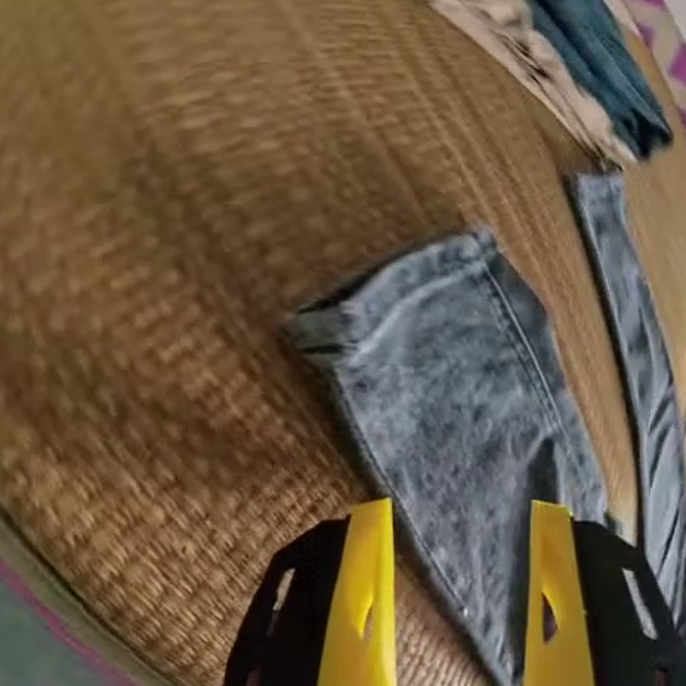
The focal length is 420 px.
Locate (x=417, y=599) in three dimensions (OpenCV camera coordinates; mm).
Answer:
(41, 159, 225)

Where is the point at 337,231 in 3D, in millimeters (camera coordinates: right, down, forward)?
(-5, -69, 267)

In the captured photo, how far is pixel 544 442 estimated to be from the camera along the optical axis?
32.0 cm

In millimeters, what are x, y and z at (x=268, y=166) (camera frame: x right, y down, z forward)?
(-48, -105, 250)

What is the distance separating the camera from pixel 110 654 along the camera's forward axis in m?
0.14

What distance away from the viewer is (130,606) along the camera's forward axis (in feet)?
0.48

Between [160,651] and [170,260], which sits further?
[170,260]

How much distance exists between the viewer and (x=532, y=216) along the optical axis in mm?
411

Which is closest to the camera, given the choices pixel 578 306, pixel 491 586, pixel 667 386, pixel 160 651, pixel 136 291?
pixel 160 651

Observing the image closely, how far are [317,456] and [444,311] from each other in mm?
126

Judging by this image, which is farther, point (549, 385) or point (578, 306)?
point (578, 306)

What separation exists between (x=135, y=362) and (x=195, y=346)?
30 mm

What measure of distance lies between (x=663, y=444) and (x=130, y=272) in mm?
731

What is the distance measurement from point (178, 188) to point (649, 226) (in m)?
0.87

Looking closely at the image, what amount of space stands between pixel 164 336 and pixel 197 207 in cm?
7.1

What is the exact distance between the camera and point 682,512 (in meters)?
0.63

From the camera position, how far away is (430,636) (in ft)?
0.72

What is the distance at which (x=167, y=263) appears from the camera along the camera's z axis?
0.20 metres

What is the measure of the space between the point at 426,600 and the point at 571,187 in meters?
0.51

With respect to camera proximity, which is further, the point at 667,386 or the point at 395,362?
the point at 667,386

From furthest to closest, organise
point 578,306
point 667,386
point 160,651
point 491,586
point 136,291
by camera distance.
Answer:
point 667,386 > point 578,306 > point 491,586 > point 136,291 > point 160,651

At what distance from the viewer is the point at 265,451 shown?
0.677 feet

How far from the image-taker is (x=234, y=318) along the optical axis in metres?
0.22
